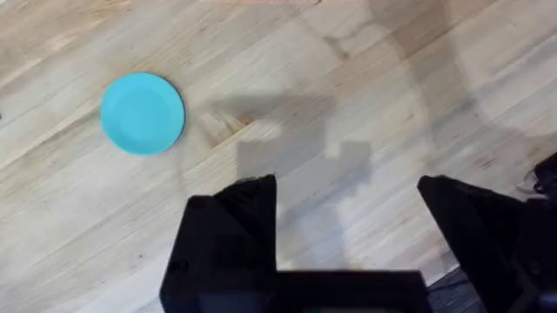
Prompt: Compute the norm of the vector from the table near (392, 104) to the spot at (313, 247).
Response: Approximately 0.241 m

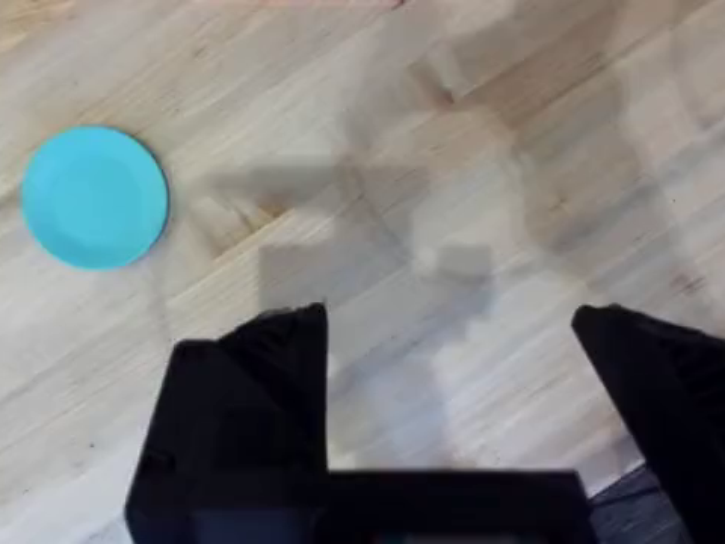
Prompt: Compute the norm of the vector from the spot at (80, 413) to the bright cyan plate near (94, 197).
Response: Approximately 0.181 m

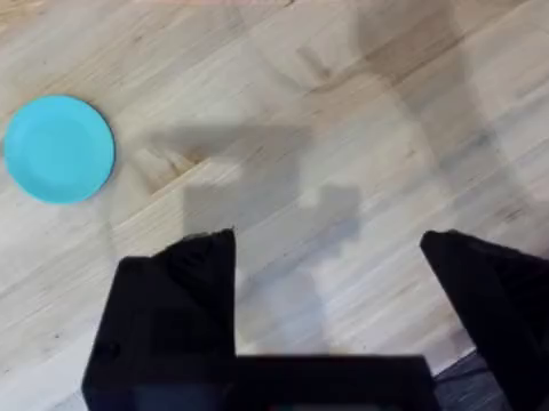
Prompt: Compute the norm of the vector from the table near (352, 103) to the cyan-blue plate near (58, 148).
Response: Approximately 0.324 m

